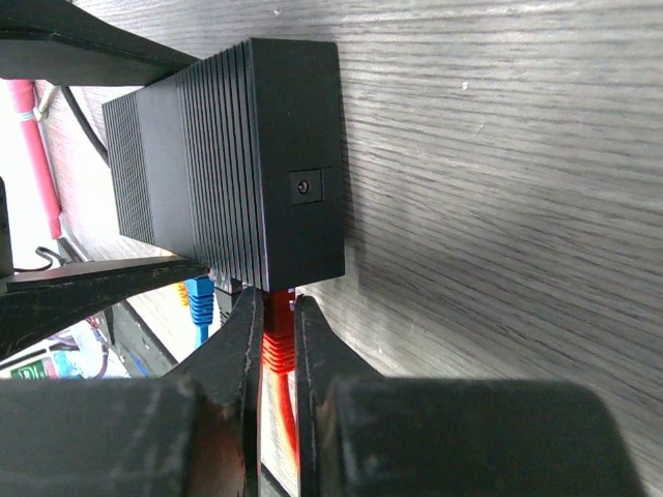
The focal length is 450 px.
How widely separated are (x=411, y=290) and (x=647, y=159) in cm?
6.4

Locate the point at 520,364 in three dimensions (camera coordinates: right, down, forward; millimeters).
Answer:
(45, 28, 111)

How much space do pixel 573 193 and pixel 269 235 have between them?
71 mm

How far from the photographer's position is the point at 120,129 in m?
0.20

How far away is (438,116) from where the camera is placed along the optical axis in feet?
0.35

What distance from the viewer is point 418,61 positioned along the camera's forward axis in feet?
0.35

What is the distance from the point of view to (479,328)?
0.12 meters

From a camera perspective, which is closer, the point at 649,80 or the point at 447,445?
the point at 447,445

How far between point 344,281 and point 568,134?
82mm

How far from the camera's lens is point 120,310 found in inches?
17.03

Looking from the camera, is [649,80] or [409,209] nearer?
[649,80]

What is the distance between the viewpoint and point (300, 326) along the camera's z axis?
0.358 feet

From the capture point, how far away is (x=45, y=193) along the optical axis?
1.675 feet

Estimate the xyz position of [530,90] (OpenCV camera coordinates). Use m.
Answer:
(0.039, -0.031, 0.091)

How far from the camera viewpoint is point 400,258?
13.0 centimetres

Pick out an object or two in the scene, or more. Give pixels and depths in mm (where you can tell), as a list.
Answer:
- switch (233, 155): 125 mm
- red plug (278, 333)
- blue plug (200, 298): 186 mm

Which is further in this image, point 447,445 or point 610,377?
point 610,377

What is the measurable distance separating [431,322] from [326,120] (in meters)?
0.06
